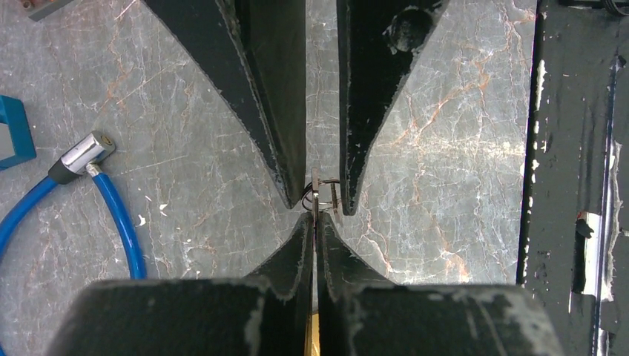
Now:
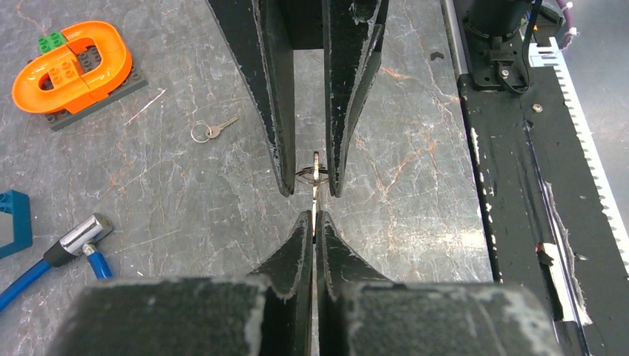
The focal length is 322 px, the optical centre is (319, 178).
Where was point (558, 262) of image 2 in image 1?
[597, 236]
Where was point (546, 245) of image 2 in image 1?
[590, 215]
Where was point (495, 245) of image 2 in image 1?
[530, 208]
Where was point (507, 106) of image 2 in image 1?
[599, 32]
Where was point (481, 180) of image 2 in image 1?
[535, 131]
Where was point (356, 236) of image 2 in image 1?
[377, 182]
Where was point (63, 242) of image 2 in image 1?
[65, 161]
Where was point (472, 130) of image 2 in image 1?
[542, 63]
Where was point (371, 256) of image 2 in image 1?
[391, 205]
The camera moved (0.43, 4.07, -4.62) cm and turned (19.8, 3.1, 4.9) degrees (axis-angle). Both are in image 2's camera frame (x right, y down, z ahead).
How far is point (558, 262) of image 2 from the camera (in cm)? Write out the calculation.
Match in image 1: (597, 236)
Lens distortion: small
With the camera's turn undone = (597, 236) rotated by (-19.8, -3.1, -4.9) degrees = (607, 331)
Parallax in y = 331 - 262 = 69 px
Pixels from centre = 331 - 178 = 153 px
Depth = (focal length × move down - pixels from centre × move ahead) / parallax = (322 × 4.07 - 153 × (-4.62)) / 69 = (1310.54 - (-706.86)) / 69 = 2017.4 / 69 = 29.2 cm
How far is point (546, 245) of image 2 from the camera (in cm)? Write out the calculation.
Match in image 1: (590, 215)
Lens distortion: small
With the camera's turn undone = (590, 215) rotated by (-19.8, -3.1, -4.9) degrees = (591, 308)
Parallax in y = 308 - 245 = 63 px
Pixels from centre = 308 - 178 = 130 px
Depth = (focal length × move down - pixels from centre × move ahead) / parallax = (322 × 4.07 - 130 × (-4.62)) / 63 = (1310.54 - (-600.6)) / 63 = 1911.14 / 63 = 30.3 cm
